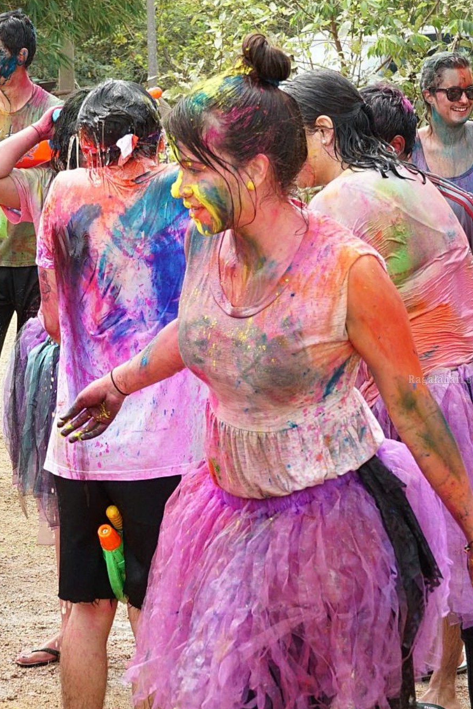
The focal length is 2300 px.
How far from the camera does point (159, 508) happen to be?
5834mm

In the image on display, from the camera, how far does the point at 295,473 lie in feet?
14.4

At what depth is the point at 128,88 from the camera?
594cm

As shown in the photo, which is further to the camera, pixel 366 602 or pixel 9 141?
pixel 9 141

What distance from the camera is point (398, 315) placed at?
4.27 meters

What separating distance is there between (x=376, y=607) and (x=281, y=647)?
0.19 metres

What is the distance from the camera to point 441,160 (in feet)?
31.8

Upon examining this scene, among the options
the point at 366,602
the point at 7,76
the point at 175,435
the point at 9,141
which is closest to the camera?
the point at 366,602

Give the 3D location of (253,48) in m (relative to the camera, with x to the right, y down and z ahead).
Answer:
(0.03, -0.58, 4.38)

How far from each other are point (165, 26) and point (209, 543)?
1639 inches

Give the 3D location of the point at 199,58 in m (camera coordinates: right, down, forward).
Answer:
(-0.45, -3.61, 28.00)

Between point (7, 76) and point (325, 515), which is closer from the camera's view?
point (325, 515)

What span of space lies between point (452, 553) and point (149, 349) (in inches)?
45.2

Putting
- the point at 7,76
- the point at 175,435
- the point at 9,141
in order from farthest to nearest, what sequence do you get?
the point at 7,76, the point at 9,141, the point at 175,435

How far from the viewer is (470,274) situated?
6101 mm

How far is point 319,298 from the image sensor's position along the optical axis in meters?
4.28

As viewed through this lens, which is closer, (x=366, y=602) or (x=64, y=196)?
(x=366, y=602)

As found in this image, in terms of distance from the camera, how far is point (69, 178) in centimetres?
598

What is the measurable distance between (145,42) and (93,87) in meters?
42.8

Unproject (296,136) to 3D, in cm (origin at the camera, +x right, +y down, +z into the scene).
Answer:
(12, -42, 444)

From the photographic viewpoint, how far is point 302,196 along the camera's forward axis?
17.2 metres

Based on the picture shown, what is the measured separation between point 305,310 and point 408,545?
50cm

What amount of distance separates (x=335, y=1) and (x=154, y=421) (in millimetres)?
13502
